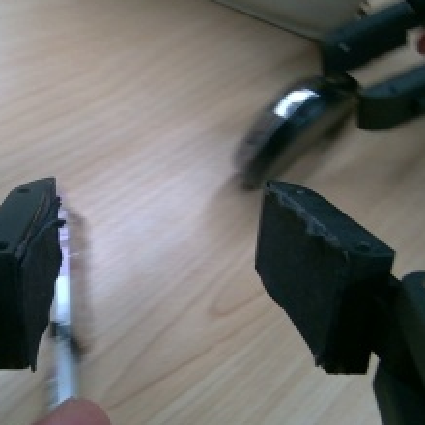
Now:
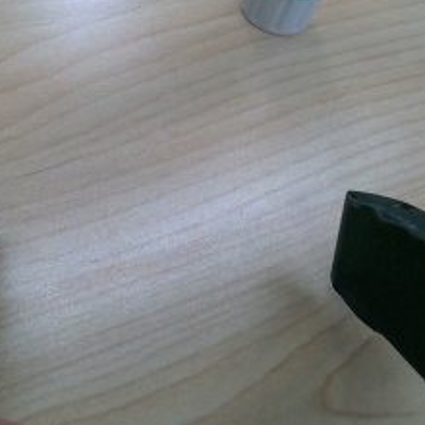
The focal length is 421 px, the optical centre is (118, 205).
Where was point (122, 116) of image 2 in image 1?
out of view
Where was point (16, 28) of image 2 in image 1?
out of view
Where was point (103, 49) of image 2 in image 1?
out of view
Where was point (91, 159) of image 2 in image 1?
out of view
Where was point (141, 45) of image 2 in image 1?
out of view
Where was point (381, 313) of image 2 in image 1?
on the gripper
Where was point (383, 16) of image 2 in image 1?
out of view
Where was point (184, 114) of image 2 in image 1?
out of view
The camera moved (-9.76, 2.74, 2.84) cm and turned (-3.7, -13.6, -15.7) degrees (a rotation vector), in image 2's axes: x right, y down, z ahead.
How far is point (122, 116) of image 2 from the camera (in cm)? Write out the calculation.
In image 1: out of view, so can't triangulate
Depth ≈ 12.5 cm
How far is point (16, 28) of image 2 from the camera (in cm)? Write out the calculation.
In image 1: out of view, so can't triangulate
Depth ≈ 13.8 cm
